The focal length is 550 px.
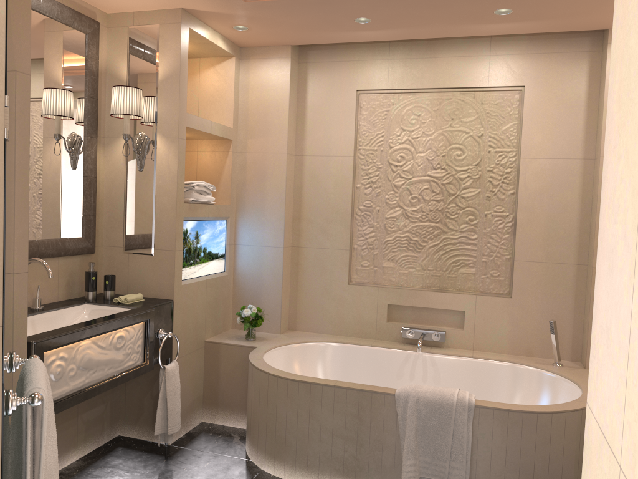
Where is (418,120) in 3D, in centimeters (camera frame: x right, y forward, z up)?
(66, 365, 78)

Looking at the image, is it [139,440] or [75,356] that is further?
[139,440]

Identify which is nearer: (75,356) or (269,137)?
(75,356)

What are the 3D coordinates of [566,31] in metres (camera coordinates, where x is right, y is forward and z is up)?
(1.50, 3.34, 1.26)

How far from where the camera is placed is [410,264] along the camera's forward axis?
370 cm

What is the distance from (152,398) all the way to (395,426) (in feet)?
4.82

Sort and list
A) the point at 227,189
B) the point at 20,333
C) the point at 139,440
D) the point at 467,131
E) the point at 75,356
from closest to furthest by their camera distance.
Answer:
1. the point at 20,333
2. the point at 75,356
3. the point at 139,440
4. the point at 467,131
5. the point at 227,189

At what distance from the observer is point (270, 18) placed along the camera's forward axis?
3.20m

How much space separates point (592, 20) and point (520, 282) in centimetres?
155

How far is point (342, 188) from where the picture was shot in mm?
3793

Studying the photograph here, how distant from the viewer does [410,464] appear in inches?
99.4

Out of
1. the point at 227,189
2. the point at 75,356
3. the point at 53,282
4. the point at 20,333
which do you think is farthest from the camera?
the point at 227,189

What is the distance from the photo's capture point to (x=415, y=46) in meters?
3.61

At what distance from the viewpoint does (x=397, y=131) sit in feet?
12.1

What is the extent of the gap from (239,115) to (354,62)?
86 centimetres

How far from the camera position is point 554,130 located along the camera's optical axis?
3.38m

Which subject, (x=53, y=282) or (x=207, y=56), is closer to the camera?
(x=53, y=282)

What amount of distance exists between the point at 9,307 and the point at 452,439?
2002mm

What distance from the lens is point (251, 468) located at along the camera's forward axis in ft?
9.75

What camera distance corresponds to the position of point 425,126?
3.63 metres

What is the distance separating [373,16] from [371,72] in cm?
62

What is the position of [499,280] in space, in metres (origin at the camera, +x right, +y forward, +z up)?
(1.15, 3.54, -0.26)

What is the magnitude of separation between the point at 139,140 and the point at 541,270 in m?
2.55
